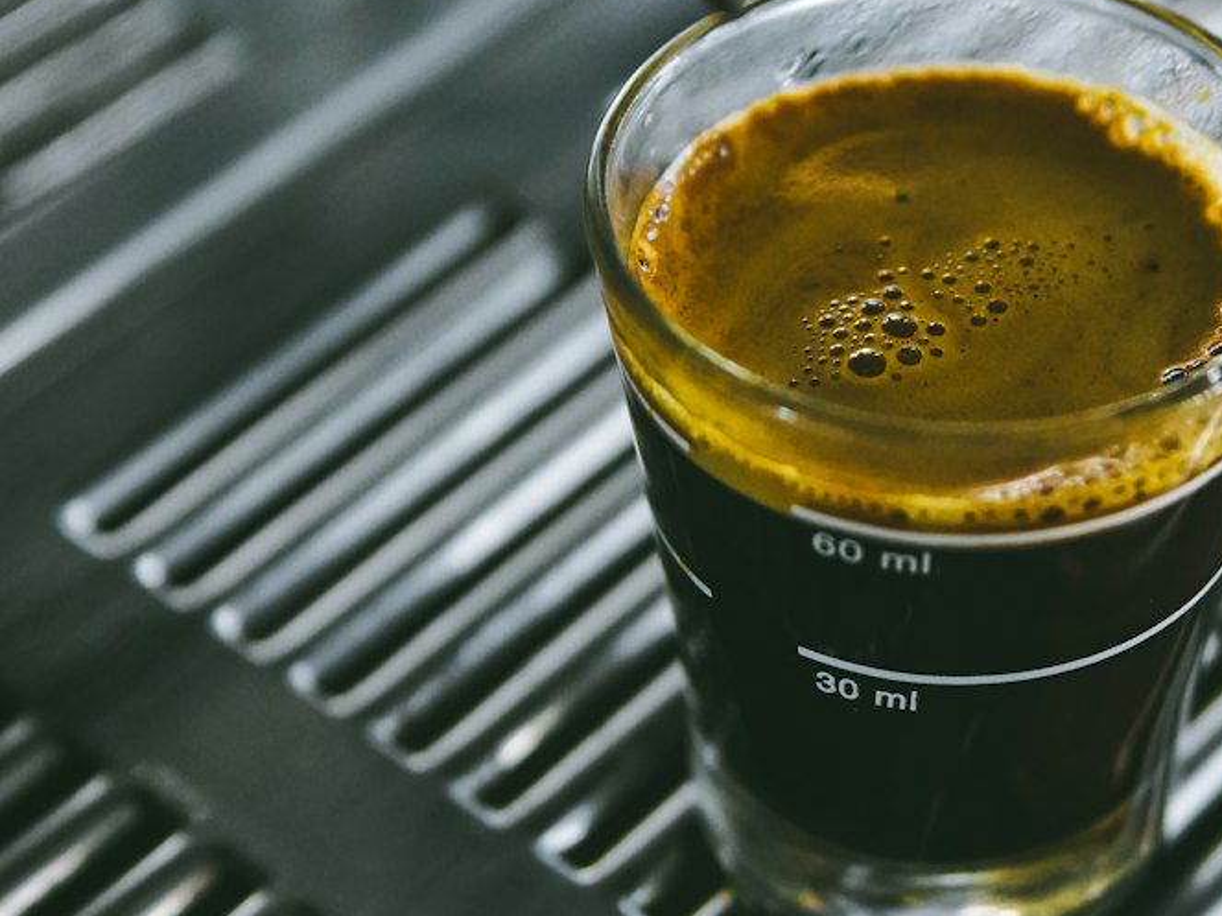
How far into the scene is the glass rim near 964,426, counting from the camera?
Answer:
294mm
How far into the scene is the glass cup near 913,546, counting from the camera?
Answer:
305mm
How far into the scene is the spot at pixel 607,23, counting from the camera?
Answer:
407mm
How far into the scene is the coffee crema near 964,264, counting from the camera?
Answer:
328mm
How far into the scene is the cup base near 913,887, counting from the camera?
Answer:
335mm
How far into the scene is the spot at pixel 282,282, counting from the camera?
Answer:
380mm
